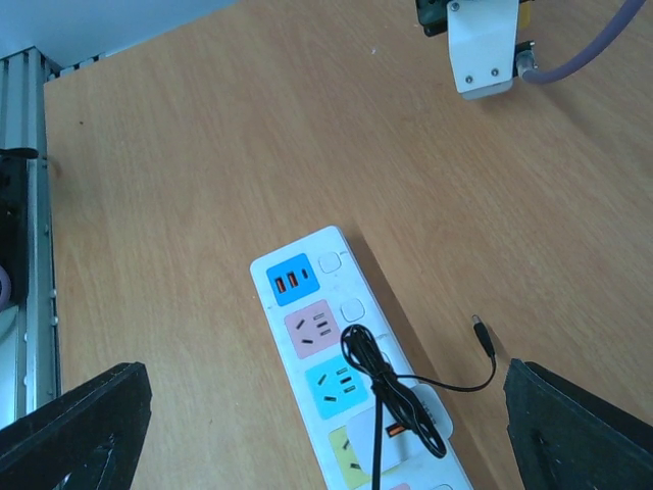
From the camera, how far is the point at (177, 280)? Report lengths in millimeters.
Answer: ~357 mm
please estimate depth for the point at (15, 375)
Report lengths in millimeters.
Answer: ~339 mm
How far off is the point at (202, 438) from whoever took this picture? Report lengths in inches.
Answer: ~11.5 in
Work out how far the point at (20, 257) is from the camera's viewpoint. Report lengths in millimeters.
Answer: ~390 mm
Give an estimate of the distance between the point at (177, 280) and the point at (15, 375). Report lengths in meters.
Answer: ~0.156 m
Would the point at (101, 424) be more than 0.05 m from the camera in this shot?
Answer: yes
